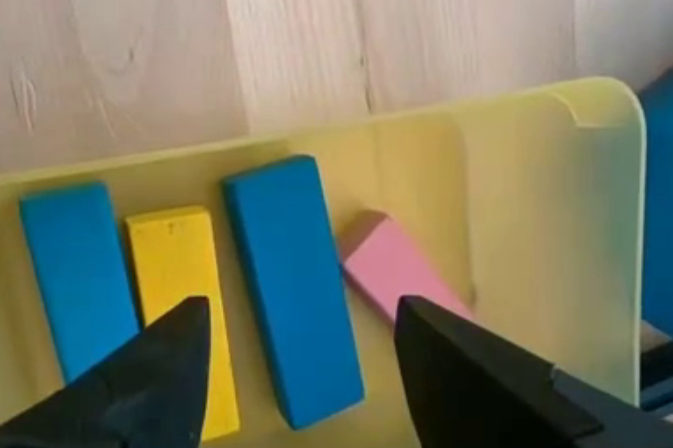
[request] Is the yellow tray at (522, 213) leftward or rightward of the gripper?
[reply] Right
[request] Find: distance between gripper tips and the yellow block at (174, 255).
[reply] Roughly 7.3 cm
[request] How far in front of the tool tip does the yellow tray at (522, 213) sit along the approach axis, ignoring sideways offset?
[reply] Roughly 12.2 cm
